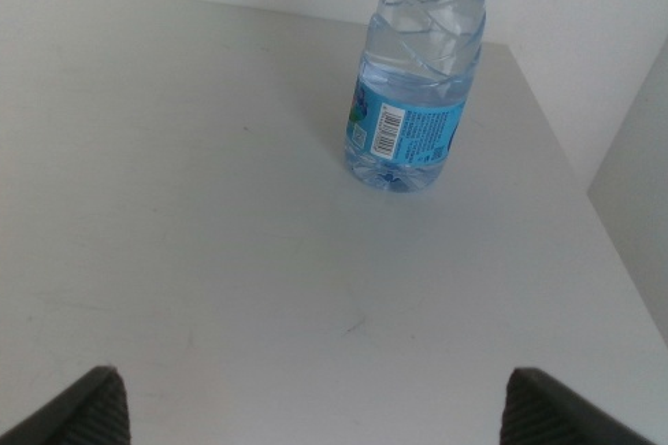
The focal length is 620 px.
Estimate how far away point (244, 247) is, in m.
0.33
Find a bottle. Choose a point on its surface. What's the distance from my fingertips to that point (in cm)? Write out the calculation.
Where the fingertips would meet: pixel (320, 407), depth ≈ 11.9 cm
Bottle: pixel (420, 54), depth ≈ 33.4 cm
Forward = object depth − fingertip depth = 33.4 − 11.9 = 21.5 cm
Right of the fingertips ≈ 6.6 cm
Down from the fingertips ≈ -13.3 cm
Straight-line distance = √(forward² + right² + down²) = √(21.5² + 6.6² + (-13.3)²) = 26.1 cm
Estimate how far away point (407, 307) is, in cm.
31.7
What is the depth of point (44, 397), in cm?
25.2
